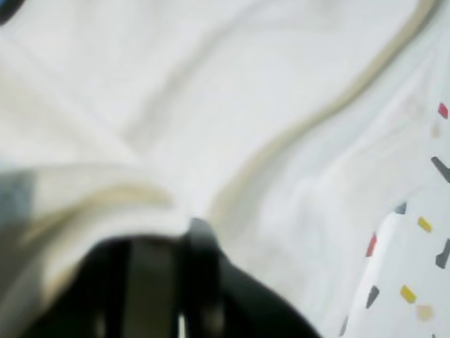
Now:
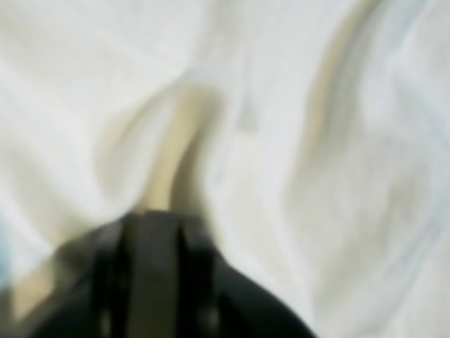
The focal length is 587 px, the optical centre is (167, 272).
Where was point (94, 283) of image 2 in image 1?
on the gripper
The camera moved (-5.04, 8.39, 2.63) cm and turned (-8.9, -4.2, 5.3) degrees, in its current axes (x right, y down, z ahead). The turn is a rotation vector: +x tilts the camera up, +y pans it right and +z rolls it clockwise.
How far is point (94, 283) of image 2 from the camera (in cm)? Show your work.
Same point in image 1: it moves with the camera, so can't triangulate
Depth by eye ≈ 9.3 cm
